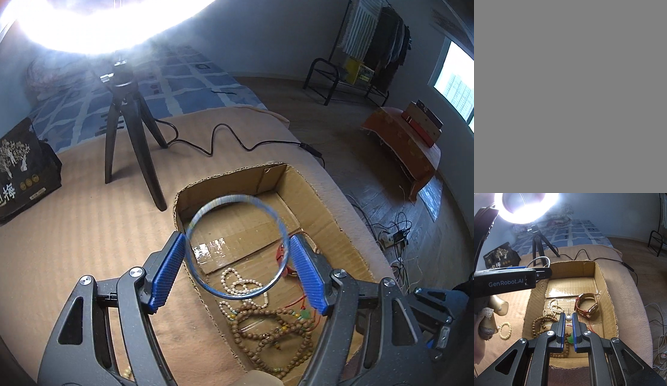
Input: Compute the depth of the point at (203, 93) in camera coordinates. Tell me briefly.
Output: The point at (203, 93) sits about 495 millimetres away.
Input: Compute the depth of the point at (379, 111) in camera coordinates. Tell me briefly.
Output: The point at (379, 111) sits about 1018 millimetres away.
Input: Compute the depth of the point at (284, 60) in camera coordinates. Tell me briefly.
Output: The point at (284, 60) sits about 1426 millimetres away.
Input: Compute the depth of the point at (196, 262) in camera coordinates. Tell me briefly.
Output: The point at (196, 262) sits about 203 millimetres away.
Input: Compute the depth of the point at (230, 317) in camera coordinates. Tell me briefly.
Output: The point at (230, 317) sits about 174 millimetres away.
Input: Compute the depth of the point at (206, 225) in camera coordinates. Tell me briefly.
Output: The point at (206, 225) sits about 241 millimetres away.
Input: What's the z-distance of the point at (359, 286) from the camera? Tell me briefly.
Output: 67 millimetres, roughly.
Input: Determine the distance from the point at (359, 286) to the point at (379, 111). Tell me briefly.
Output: It comes to 1558 millimetres.
